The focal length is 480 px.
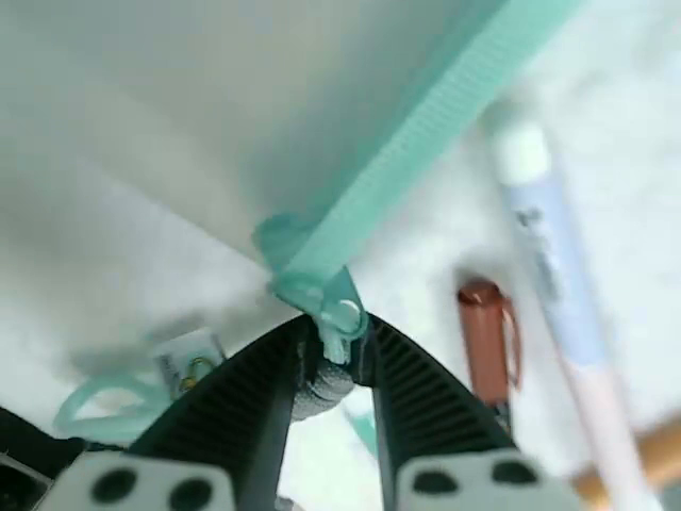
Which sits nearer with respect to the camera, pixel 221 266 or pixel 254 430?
pixel 254 430

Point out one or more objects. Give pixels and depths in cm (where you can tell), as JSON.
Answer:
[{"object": "small tag", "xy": [186, 357], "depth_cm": 16.7}, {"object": "pale blue pen", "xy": [548, 257]}, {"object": "zipper tape", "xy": [426, 139], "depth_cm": 10.4}, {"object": "copper-coloured pen", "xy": [488, 343], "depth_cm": 13.7}]

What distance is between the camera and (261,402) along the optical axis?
9.7 centimetres

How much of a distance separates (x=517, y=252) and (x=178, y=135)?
90 mm

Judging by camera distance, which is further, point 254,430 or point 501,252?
point 501,252

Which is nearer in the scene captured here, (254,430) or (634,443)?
(254,430)

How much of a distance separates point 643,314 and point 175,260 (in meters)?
0.13

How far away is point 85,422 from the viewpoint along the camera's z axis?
17.8 cm

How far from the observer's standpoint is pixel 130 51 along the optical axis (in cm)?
10.3

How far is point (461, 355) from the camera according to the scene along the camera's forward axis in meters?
0.15

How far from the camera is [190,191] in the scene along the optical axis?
0.409 ft

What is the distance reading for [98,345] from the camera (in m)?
0.17

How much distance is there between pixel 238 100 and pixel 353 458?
0.14 meters

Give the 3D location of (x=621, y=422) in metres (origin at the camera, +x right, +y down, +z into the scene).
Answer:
(0.081, 0.050, 0.144)

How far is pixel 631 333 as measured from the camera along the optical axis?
0.459ft

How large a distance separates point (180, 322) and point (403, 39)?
11.1cm

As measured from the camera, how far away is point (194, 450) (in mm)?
83

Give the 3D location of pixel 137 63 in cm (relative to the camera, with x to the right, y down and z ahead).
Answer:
(-4.6, -4.2, 10.5)
